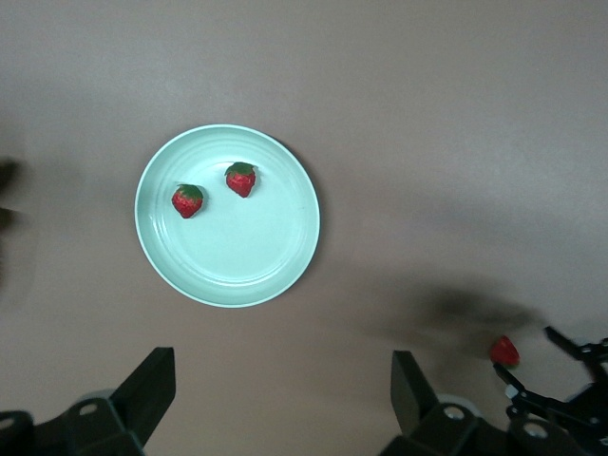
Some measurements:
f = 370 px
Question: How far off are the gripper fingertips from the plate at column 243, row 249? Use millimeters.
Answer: 262 millimeters

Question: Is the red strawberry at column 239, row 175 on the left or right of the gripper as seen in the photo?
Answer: Left

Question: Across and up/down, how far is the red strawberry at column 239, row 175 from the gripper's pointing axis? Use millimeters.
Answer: 58 millimeters to the left, 101 millimeters up

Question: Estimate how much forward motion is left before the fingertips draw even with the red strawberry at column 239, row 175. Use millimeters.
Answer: 216 millimeters

